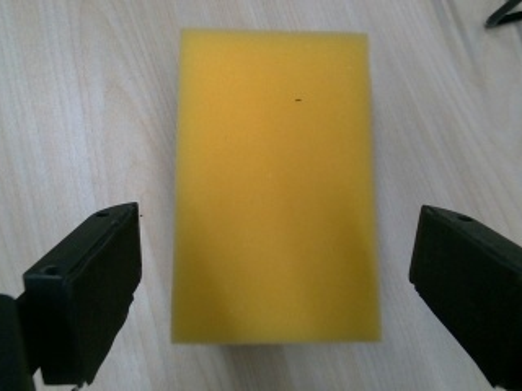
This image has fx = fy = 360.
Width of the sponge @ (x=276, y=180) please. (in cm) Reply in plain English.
Measured across, the sponge @ (x=276, y=180) comes to 6.8 centimetres.
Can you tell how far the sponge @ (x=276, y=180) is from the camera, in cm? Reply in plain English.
Measured from the camera, the sponge @ (x=276, y=180) is 12.2 centimetres away.
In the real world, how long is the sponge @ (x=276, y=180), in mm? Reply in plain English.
The real-world length of the sponge @ (x=276, y=180) comes to approximately 108 millimetres.
